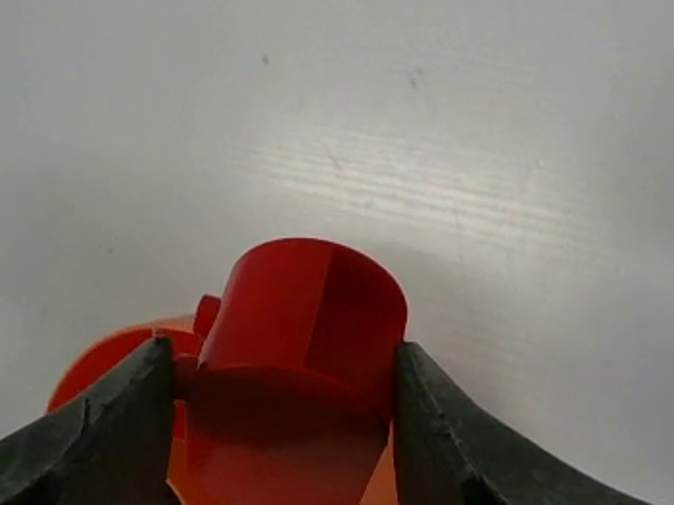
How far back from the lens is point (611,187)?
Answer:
Roughly 31 centimetres from the viewpoint.
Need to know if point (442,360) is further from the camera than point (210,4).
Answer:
No.
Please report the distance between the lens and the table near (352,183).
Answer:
Depth: 36 centimetres.
